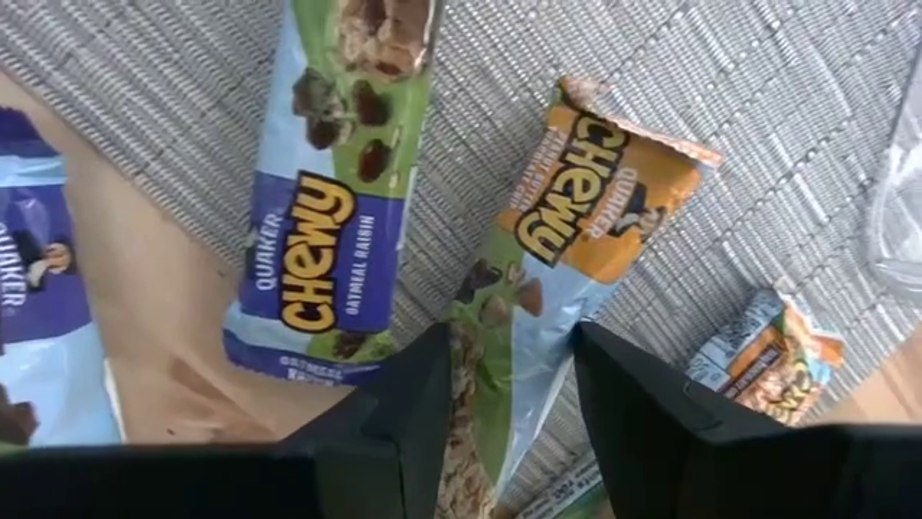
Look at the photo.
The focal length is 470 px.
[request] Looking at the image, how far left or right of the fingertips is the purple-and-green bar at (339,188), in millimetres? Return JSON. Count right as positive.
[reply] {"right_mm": -36}
